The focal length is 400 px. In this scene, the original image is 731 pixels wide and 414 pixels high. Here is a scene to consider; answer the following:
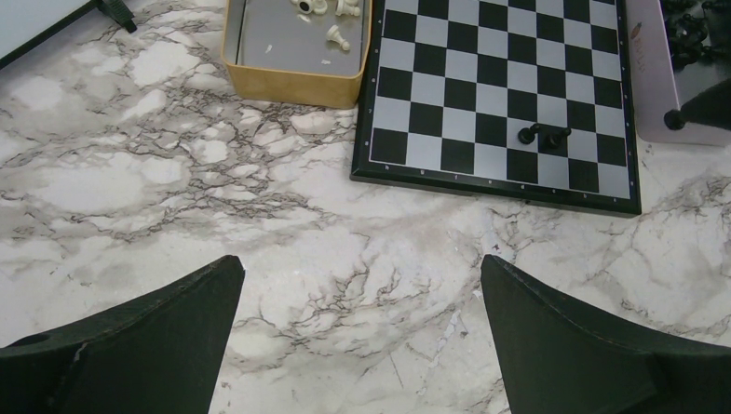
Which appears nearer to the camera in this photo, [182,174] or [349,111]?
[182,174]

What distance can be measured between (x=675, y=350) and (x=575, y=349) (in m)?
0.021

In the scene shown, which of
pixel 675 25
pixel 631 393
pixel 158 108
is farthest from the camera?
pixel 675 25

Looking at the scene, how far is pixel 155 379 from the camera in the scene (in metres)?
0.092

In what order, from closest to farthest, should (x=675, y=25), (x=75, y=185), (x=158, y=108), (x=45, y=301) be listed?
(x=45, y=301) → (x=75, y=185) → (x=158, y=108) → (x=675, y=25)

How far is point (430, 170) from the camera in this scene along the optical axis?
358mm

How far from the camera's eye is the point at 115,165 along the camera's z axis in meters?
0.343

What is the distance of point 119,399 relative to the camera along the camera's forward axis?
79 millimetres

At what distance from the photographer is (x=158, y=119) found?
0.357 m

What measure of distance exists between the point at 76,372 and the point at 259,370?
0.271m

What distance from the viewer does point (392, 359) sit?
0.331m

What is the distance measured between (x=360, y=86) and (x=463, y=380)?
0.900 feet

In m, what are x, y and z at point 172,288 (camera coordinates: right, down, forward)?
(-0.052, 0.022, 0.110)

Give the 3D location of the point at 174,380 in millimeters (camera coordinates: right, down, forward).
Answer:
(-47, 43, 100)

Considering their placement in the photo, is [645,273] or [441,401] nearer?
[441,401]

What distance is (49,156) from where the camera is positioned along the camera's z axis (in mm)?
338

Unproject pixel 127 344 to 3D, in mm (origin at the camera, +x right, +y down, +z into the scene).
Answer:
(-48, 28, 81)

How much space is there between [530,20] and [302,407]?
426 millimetres

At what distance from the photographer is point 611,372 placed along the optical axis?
2.57 inches

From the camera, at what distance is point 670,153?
41.5 cm

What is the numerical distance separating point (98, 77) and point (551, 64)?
42.7 centimetres

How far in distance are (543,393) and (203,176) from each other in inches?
12.67

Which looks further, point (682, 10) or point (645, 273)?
point (682, 10)
